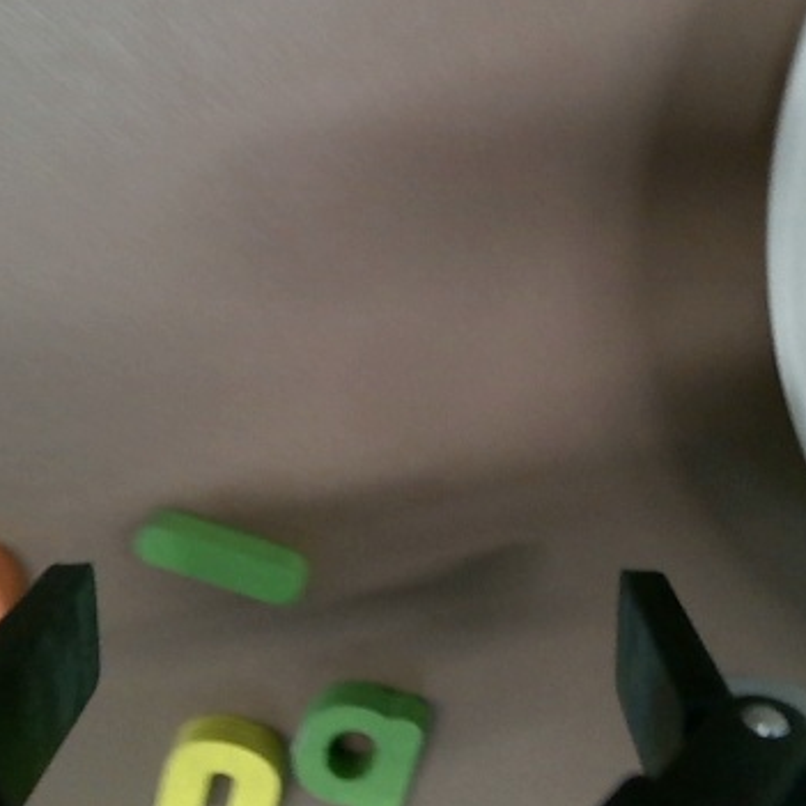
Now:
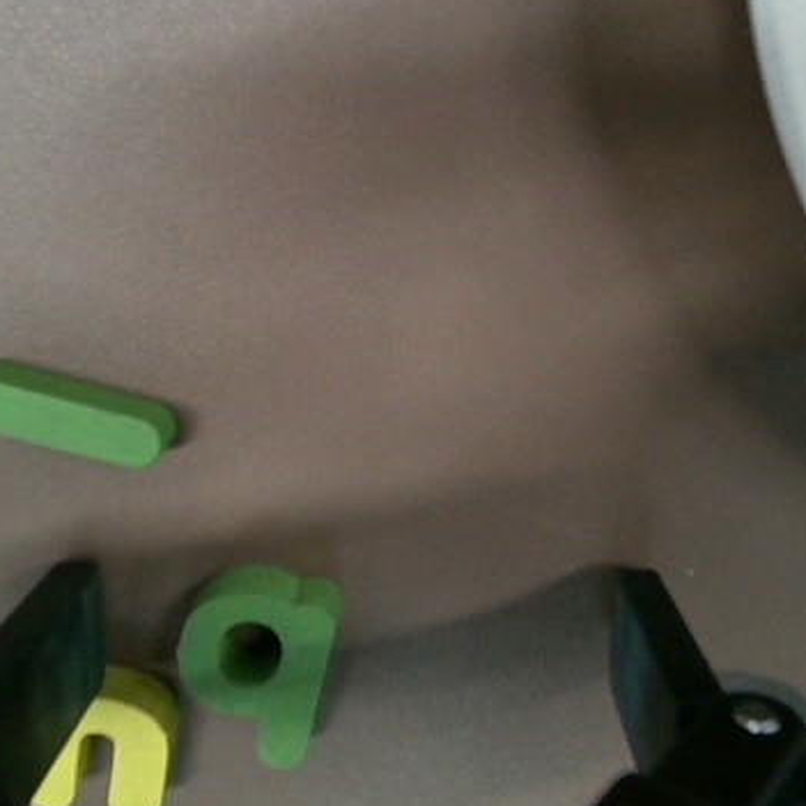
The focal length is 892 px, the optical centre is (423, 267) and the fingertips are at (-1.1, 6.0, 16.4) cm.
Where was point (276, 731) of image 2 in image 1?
out of view
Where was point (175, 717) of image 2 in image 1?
[284, 781]
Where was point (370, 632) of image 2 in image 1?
[450, 746]
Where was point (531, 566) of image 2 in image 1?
[581, 695]
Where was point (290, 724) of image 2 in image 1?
out of view
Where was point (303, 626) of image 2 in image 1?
[395, 735]
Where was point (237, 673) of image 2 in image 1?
[340, 770]
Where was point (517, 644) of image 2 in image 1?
[564, 759]
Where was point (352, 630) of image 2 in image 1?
[435, 743]
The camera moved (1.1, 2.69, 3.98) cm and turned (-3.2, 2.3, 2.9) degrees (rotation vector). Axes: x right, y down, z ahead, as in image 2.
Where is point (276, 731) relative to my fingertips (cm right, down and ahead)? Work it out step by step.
In image 1: out of view, so can't triangulate
Estimated depth ≈ 14.4 cm
Right of the camera = (x − centre x) × depth ÷ focal length = (276 − 423) × 14.4 ÷ 892 = -2.4 cm
Down from the camera = (y − centre y) × depth ÷ focal length = (731 − 267) × 14.4 ÷ 892 = 7.5 cm
Offset = (right, down, depth) − fingertips = (-2.4, 7.5, 14.4) − (-1.1, 6.0, 16.4) = (-1.3, 1.5, -2.0) cm
Between the fingers? maybe
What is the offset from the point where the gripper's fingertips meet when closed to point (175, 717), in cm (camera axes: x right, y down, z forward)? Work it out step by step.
In image 1: (284, 781)
Lens distortion: small
Without the rotation = (284, 781) rotated by (3.2, -2.3, -2.9) degrees = (276, 727)
Parallax in x = 276 − 175 = 101 px
Pixels from centre = 276 − 423 = -147 px
Depth = (focal length × move right − pixels from centre × move ahead) ÷ parallax = (892 × 1.1 − (-147) × 3.98) ÷ 101 = (981.2 − (-585.06)) ÷ 101 = 1566.26 ÷ 101 = 15.5 cm
Right of the camera = (x − centre x) × depth ÷ focal length = (175 − 423) × 15.5 ÷ 892 = -4.3 cm
Down from the camera = (y − centre y) × depth ÷ focal length = (717 − 267) × 15.5 ÷ 892 = 7.8 cm
Offset = (right, down, depth) − fingertips = (-4.3, 7.8, 15.5) − (-1.1, 6.0, 16.4) = (-3.2, 1.8, -0.9) cm
Between the fingers? maybe
